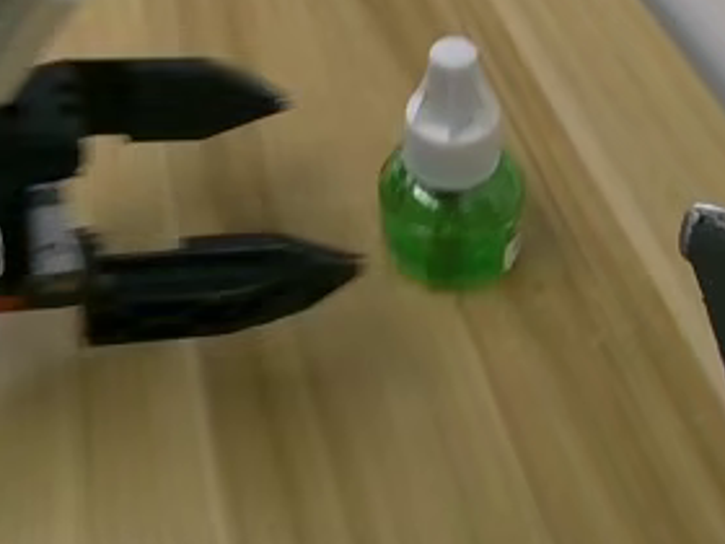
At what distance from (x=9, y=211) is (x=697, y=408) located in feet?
0.62

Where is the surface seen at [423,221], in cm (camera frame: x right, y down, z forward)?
(1.7, -1.5, 30.0)

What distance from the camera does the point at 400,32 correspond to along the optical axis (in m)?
0.39

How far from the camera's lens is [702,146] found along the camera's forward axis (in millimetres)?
346

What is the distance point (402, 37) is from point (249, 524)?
0.656 feet

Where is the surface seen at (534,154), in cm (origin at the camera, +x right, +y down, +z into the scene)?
(5.8, -4.0, 34.8)

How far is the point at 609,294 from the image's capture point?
1.026 feet

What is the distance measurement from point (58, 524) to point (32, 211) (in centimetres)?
8.9

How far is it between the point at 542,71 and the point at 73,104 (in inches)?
7.30

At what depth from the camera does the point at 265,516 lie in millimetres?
275

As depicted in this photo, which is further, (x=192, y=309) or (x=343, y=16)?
(x=343, y=16)

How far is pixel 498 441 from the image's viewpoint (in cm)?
28.5

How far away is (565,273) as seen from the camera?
1.043 feet

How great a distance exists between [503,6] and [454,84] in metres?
0.14

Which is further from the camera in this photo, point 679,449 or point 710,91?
point 710,91

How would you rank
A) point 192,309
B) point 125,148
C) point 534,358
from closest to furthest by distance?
point 192,309
point 534,358
point 125,148

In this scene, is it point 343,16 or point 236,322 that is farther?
point 343,16

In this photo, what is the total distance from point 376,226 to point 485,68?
8.6cm

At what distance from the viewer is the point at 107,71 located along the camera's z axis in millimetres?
290

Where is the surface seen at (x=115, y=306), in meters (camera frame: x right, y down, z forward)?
(-0.060, 0.009, 0.245)

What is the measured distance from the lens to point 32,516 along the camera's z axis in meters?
0.28

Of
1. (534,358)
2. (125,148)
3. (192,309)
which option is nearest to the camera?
(192,309)

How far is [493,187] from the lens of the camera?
0.29 m
